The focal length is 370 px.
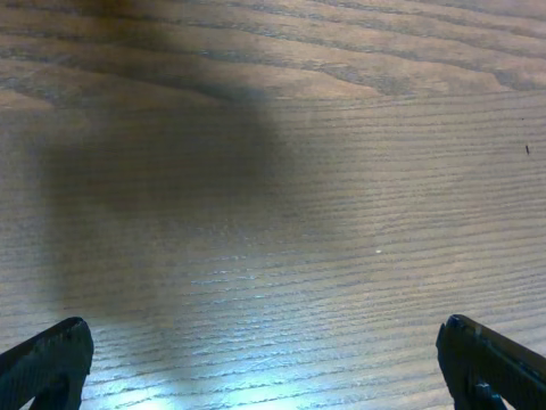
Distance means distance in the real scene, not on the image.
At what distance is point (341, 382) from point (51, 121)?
18.4 cm

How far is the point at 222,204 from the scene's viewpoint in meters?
0.178

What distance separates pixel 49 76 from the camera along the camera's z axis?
164 millimetres

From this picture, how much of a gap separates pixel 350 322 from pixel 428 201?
79 millimetres

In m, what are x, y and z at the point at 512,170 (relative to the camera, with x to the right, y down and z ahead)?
(0.141, -0.020, 0.218)

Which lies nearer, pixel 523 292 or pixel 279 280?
pixel 279 280

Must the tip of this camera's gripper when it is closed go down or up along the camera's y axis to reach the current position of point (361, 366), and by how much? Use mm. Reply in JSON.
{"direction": "down", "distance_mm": 48}

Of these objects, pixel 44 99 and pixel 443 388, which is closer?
pixel 44 99

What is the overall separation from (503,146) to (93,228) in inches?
8.95

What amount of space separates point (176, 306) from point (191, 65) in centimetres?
11.6

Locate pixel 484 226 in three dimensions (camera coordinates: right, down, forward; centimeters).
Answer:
(12.0, 1.2, 21.1)

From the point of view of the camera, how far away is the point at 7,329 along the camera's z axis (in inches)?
5.99

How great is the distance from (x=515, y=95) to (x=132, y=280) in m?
0.240

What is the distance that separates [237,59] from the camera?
0.608ft

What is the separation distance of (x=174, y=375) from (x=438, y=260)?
14.7 centimetres

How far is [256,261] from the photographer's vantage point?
0.588 ft

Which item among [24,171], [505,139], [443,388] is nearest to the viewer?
[24,171]

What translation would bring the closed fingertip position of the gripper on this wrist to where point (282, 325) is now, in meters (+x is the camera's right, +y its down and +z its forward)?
(0.007, 0.024, 0.084)

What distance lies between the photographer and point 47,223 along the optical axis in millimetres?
159

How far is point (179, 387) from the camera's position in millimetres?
166

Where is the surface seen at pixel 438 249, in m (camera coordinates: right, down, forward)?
(0.090, 0.025, 0.203)

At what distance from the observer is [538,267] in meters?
0.217

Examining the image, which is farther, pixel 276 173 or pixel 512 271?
pixel 512 271

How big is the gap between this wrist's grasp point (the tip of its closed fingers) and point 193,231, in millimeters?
88

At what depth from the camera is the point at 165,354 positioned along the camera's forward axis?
0.166 m

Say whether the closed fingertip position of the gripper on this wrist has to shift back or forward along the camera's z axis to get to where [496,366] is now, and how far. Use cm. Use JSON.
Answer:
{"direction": "back", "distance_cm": 2.1}

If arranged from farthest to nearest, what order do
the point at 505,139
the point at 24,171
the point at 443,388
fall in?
the point at 505,139, the point at 443,388, the point at 24,171
